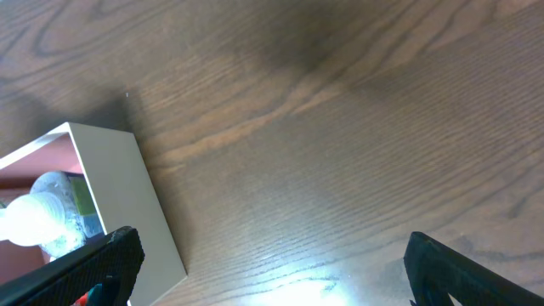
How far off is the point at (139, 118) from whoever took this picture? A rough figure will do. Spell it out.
thirty-five centimetres
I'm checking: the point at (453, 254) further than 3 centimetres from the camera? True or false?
true
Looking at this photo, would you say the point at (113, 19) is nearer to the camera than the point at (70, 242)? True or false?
false
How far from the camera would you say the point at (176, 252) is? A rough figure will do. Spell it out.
thirty-two centimetres
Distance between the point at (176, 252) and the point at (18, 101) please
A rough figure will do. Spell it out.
thirty-two centimetres
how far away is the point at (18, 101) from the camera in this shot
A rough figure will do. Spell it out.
thirty-nine centimetres
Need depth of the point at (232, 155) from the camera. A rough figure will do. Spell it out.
thirty-two centimetres
